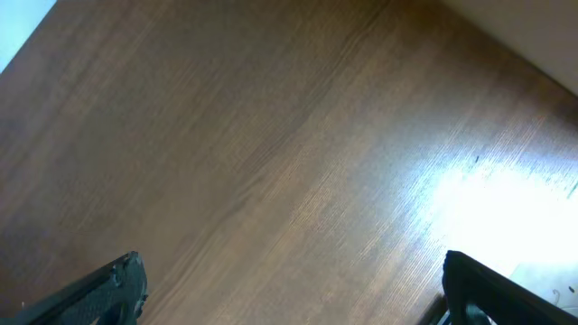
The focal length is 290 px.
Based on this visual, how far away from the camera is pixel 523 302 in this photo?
0.205ft

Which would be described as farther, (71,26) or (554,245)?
(71,26)

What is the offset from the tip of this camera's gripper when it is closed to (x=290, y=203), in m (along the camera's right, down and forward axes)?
(0.006, 0.028, 0.340)

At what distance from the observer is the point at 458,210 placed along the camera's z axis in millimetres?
429

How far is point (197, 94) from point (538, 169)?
1.708ft

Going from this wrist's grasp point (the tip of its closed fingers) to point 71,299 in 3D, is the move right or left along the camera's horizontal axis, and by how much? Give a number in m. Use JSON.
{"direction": "left", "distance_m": 0.049}

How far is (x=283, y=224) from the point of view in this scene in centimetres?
43.3

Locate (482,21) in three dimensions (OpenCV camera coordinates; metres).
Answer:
(0.290, -0.207, 0.428)

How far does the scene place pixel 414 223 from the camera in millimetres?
429

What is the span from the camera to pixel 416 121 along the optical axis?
43.5 cm

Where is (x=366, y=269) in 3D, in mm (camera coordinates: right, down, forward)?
(117, 159, 428)

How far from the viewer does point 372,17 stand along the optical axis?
0.443m

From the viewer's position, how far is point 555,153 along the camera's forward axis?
429 millimetres

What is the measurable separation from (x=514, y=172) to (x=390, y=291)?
0.830 feet

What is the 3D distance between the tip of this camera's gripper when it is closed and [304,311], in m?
0.382

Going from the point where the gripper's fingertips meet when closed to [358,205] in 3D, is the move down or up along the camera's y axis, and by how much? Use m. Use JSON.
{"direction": "down", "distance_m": 0.030}

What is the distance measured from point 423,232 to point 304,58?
313 millimetres

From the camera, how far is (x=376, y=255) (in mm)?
429

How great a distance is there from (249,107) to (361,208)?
0.224m

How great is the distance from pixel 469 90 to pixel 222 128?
374 millimetres

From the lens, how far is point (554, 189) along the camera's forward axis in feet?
1.400

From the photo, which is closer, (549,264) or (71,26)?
(549,264)

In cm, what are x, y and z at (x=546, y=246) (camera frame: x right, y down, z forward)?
(38.0, 12.3, 42.4)

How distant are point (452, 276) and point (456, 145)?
0.403 m
